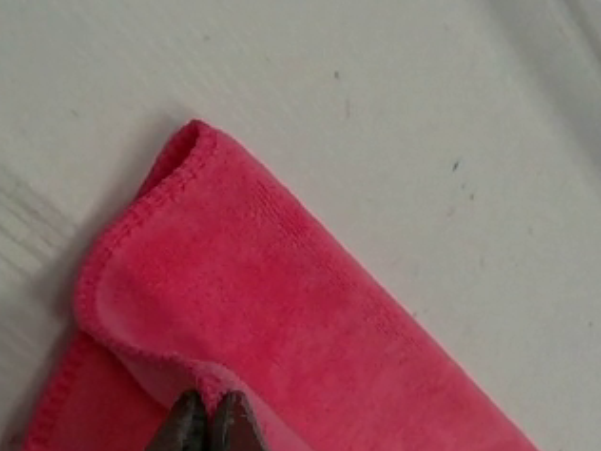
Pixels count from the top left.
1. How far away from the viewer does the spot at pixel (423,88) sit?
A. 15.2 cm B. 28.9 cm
B
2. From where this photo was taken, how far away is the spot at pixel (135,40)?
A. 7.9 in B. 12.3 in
A
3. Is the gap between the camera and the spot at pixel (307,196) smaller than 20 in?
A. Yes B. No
A
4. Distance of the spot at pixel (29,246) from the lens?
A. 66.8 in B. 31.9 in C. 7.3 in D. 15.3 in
C
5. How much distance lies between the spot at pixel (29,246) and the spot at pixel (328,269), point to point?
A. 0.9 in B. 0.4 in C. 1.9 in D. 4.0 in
D
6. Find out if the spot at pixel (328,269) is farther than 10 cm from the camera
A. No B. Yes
B
